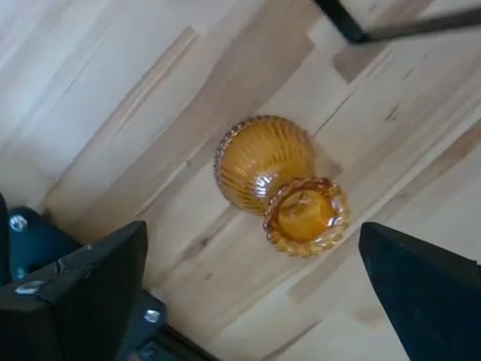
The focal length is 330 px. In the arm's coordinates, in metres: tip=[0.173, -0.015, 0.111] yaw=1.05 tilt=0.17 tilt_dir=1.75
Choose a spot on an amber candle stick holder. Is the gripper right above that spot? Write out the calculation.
Amber candle stick holder: pixel (300, 207)
Spot straight below the gripper: (218, 174)
Gap right in the picture ≈ 0.029 m
Gap up in the picture ≈ -0.001 m
Picture right, in the arm's axes = (cos(yaw), sin(yaw)) = (cos(1.05), sin(1.05)) = (0.498, 0.867)
Picture up, in the arm's axes = (-sin(yaw), cos(yaw)) = (-0.867, 0.498)
Move = gap right × picture right + gap up × picture up = 0.029 × (0.498, 0.867) + (-0.001) × (-0.867, 0.498) = (0.015, 0.025) m
Target = tip + move = (0.173, -0.015) + (0.015, 0.025) = (0.188, 0.010) m
Distance to move = √(0.015² + 0.025²) = 0.029 m
Lined up (within 0.02 m)? 0.029 ≥ 0.02, so no
